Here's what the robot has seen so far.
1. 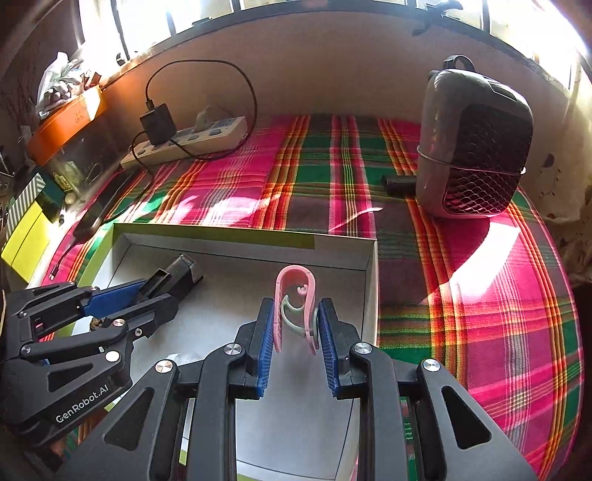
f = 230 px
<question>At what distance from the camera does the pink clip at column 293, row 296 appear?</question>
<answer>12.8 centimeters.</answer>
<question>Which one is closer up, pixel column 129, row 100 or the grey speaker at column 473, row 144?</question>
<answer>The grey speaker at column 473, row 144.</answer>
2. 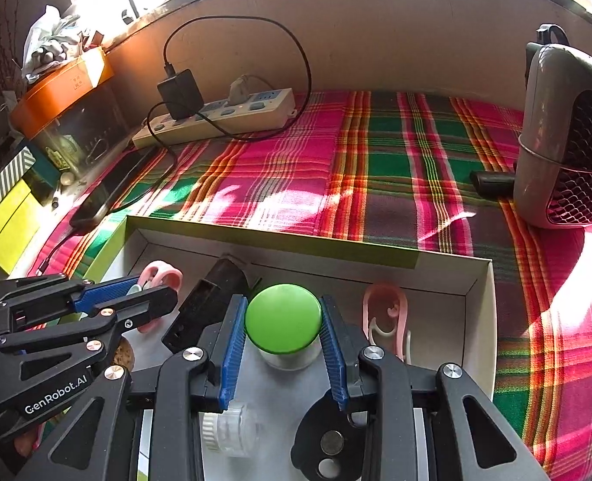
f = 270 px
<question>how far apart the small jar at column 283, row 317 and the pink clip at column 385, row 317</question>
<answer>4.8 centimeters.</answer>
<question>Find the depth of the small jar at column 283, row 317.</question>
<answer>10.8 centimeters.</answer>
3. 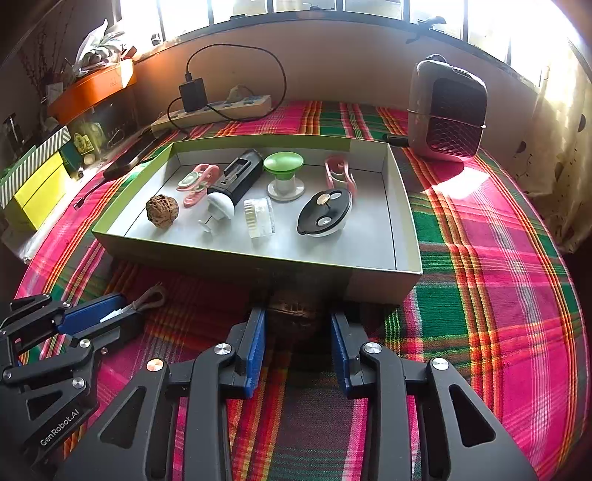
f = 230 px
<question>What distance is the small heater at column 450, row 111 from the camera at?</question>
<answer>18.3 centimeters.</answer>
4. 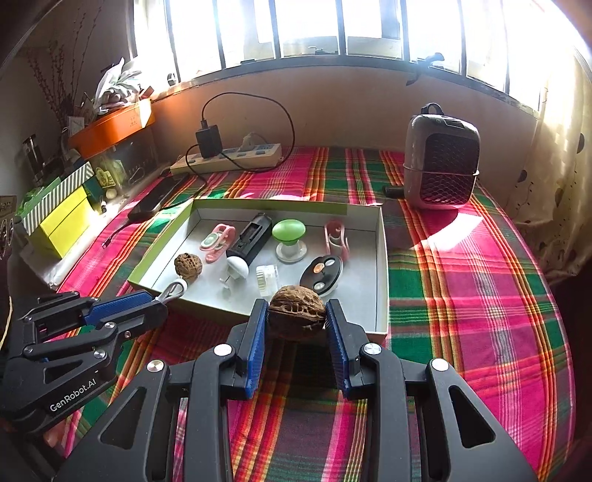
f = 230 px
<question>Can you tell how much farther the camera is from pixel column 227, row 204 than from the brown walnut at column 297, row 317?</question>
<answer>17.2 centimeters.</answer>
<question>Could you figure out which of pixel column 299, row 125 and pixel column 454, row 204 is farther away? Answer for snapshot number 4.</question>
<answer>Pixel column 299, row 125.</answer>
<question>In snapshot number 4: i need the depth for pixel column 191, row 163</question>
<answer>44.2 centimeters.</answer>
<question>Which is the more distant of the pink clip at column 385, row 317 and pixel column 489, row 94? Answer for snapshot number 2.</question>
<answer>Pixel column 489, row 94.</answer>
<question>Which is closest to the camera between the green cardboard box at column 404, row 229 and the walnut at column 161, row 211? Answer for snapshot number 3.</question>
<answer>The green cardboard box.</answer>
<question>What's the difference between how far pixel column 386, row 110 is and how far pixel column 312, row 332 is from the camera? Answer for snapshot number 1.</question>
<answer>20.2 centimeters.</answer>
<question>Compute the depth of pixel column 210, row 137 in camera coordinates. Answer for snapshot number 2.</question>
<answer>31.7 centimeters.</answer>
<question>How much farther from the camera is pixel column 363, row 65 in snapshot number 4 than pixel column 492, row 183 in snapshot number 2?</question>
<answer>17.4 centimeters.</answer>
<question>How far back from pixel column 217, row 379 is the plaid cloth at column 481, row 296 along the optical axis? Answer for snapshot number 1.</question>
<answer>6.7 centimeters.</answer>
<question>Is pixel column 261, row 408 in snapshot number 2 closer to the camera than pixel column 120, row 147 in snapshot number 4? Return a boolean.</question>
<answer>True</answer>
